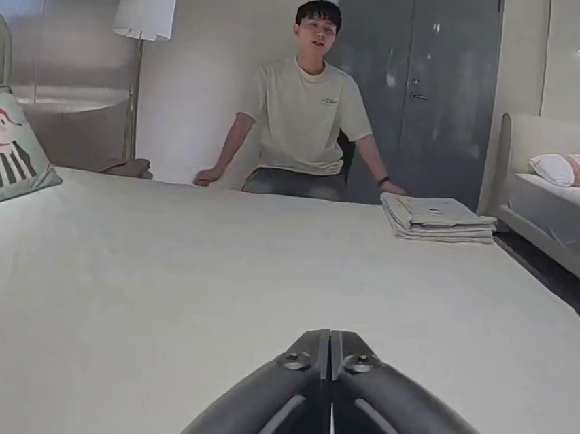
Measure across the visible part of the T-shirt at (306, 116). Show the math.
Real size ≈ 52.0 cm
Edges: (243, 106), (371, 127)
Apparent size = √((371 − 243)² + (127 − 106)²) = 130 px
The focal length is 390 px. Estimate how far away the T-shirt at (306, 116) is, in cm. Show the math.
Distance from the camera = focal length × real size ÷ apparent size = 390 × 52.0 ÷ 130 = 156.0 cm
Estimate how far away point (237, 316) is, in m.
0.564
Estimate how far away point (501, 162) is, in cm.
287.6
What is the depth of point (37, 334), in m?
0.398
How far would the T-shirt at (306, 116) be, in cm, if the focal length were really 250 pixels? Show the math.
Distance from the camera = focal length × real size ÷ apparent size = 250 × 52.0 ÷ 130 = 100.0 cm
